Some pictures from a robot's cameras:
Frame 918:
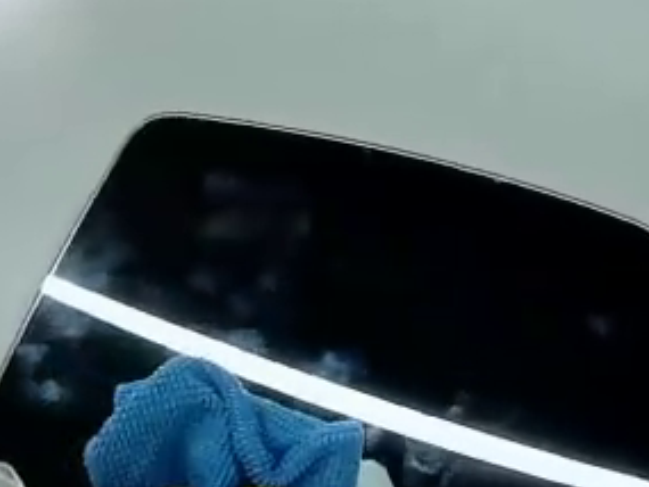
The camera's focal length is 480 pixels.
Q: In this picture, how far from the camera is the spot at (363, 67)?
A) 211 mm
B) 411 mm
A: A
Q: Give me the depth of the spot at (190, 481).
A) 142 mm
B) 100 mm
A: B
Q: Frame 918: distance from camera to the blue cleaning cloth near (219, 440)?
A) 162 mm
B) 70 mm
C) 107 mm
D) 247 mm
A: C
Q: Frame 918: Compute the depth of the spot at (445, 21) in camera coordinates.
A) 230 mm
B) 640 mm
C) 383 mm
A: A
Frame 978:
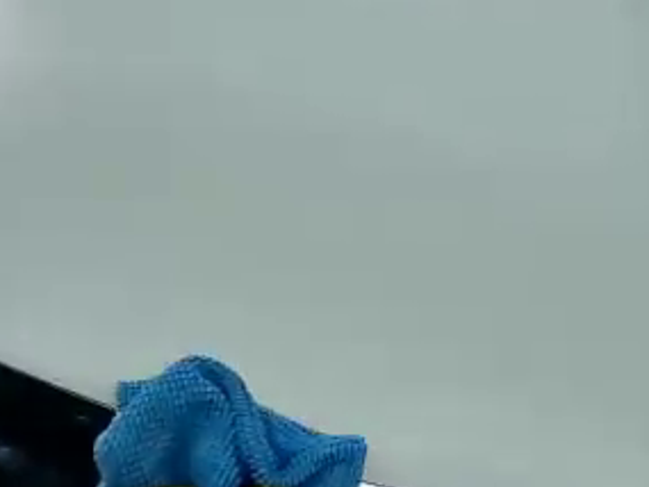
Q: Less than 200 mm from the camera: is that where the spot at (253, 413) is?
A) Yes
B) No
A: A
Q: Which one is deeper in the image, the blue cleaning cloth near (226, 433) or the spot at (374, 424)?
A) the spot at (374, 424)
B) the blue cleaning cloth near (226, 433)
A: A
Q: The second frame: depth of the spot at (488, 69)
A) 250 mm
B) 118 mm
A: A
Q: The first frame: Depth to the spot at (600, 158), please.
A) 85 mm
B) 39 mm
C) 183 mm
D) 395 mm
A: C
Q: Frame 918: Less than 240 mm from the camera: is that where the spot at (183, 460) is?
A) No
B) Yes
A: B
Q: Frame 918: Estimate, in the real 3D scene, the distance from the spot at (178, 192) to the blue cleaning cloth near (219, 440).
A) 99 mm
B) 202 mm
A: A
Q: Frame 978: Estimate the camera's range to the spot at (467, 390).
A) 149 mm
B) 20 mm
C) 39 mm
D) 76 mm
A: A
